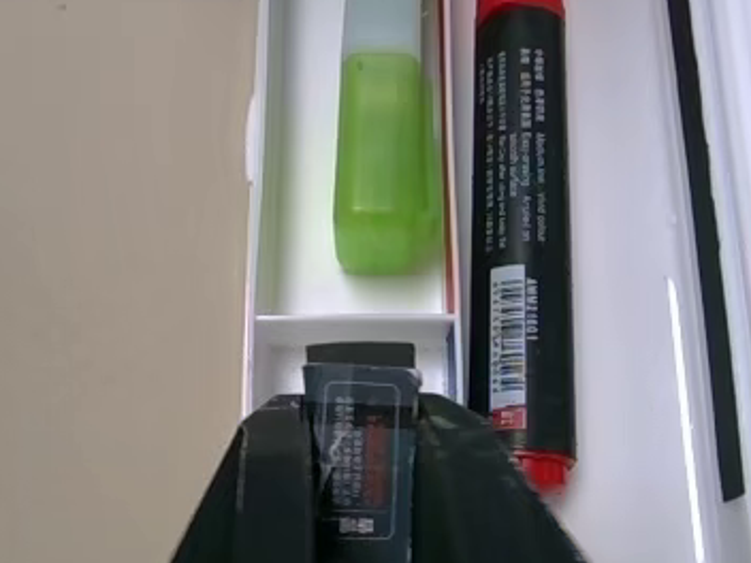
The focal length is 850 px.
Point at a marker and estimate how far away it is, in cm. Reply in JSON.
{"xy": [521, 190], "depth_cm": 15.3}
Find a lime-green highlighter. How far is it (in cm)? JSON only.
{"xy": [387, 190], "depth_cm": 15.1}
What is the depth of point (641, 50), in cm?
17.2
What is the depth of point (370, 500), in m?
0.107
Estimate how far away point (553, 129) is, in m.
0.157
